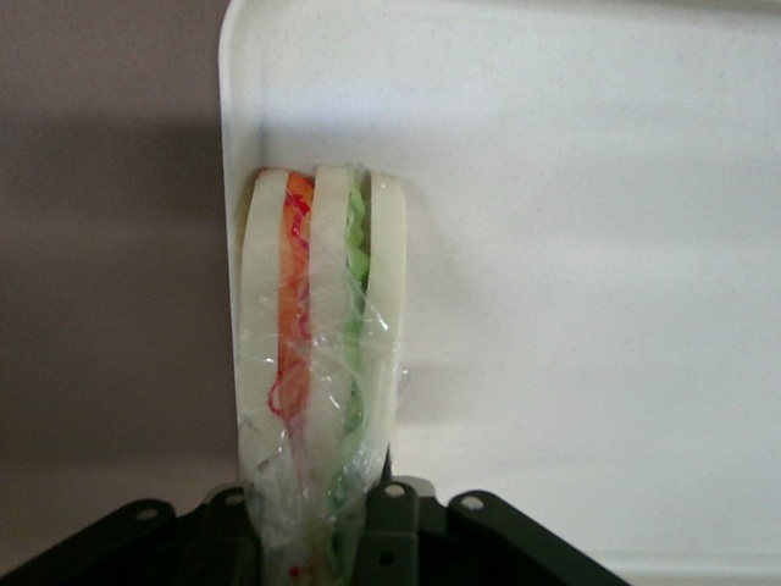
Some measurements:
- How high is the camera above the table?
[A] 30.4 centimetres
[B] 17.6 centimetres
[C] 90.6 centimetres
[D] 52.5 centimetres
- B
